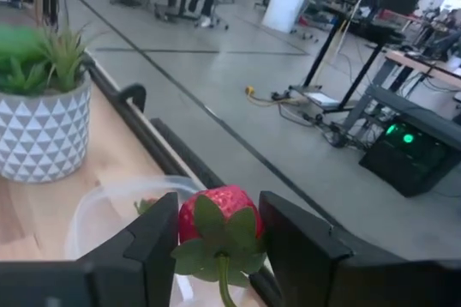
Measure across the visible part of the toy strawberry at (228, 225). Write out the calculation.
Actual span ≈ 3.4 cm
Edges: (195, 275), (248, 196)
Apparent span = sqrt((248 - 195)^2 + (275 - 196)^2) = 95 px
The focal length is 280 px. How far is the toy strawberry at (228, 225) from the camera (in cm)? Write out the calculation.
Distance from the camera = focal length * actual span / apparent span = 280 * 3.4 / 95 = 10.0 cm
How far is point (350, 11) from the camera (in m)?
2.496
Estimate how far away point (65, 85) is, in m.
0.320
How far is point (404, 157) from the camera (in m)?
2.245
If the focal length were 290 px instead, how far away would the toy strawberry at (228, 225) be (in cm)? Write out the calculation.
Distance from the camera = focal length * actual span / apparent span = 290 * 3.4 / 95 = 10.4 cm
